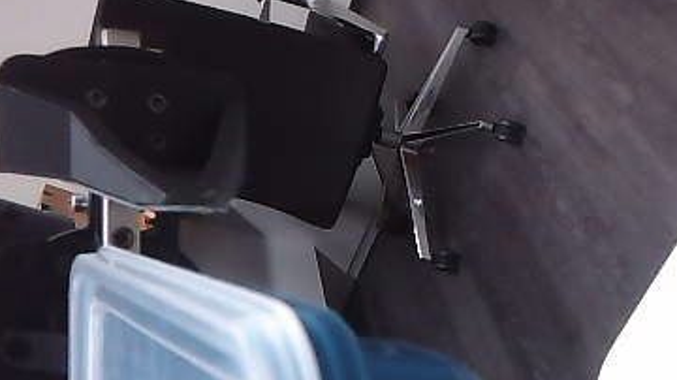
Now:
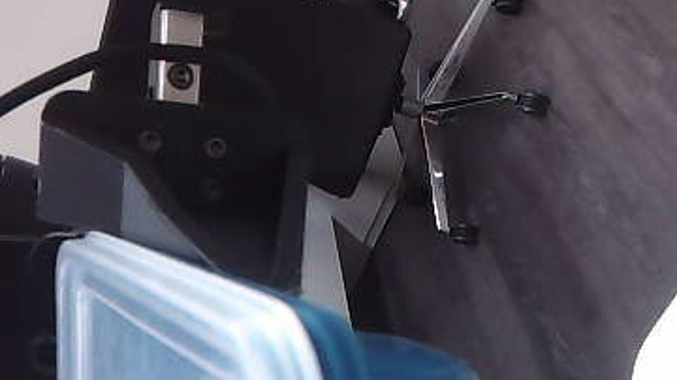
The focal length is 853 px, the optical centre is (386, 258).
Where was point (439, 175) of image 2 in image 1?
[418, 203]
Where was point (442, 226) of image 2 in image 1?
[424, 254]
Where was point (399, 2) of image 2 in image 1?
[375, 36]
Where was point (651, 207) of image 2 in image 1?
[626, 230]
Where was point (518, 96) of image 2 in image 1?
[493, 125]
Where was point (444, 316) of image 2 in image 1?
[428, 344]
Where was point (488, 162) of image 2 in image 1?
[466, 190]
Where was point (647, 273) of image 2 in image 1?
[624, 295]
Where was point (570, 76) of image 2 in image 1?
[544, 104]
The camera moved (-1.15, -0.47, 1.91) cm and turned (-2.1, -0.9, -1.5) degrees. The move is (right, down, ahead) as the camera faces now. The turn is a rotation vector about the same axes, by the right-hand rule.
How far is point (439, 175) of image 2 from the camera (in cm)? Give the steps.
Same point in image 1: (418, 203)
Lens distortion: small
With the camera's turn undone = (418, 203) rotated by (2.1, 0.9, 1.5) degrees = (433, 173)
Parallax in x = 433 − 439 = -6 px, too small to triangulate
Estimated depth ≈ 224.4 cm
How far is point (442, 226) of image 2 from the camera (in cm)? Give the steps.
Same point in image 1: (424, 254)
Lens distortion: small
With the camera's turn undone = (424, 254) rotated by (2.1, 0.9, 1.5) degrees = (438, 224)
Parallax in x = 438 − 442 = -4 px, too small to triangulate
Estimated depth ≈ 224.4 cm
